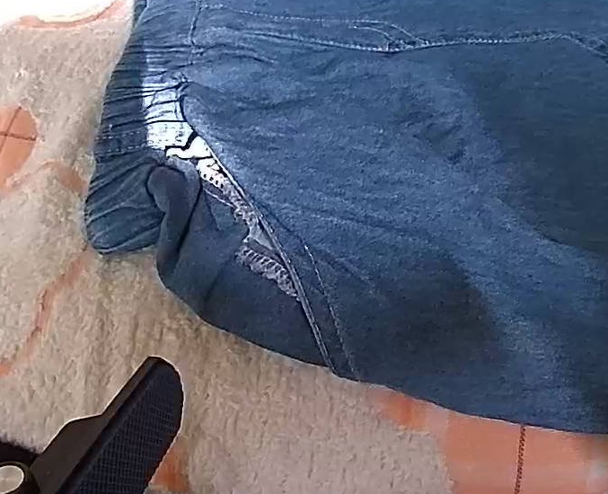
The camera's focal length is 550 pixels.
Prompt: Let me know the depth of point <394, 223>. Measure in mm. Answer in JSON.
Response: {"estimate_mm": 169}

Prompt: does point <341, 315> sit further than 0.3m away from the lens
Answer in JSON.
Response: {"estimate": false}

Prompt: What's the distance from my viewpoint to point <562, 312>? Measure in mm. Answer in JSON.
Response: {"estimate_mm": 160}

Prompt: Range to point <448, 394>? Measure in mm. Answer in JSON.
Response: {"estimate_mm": 159}

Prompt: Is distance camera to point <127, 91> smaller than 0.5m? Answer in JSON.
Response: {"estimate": true}

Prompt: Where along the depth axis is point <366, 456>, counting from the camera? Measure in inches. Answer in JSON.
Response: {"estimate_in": 6.4}

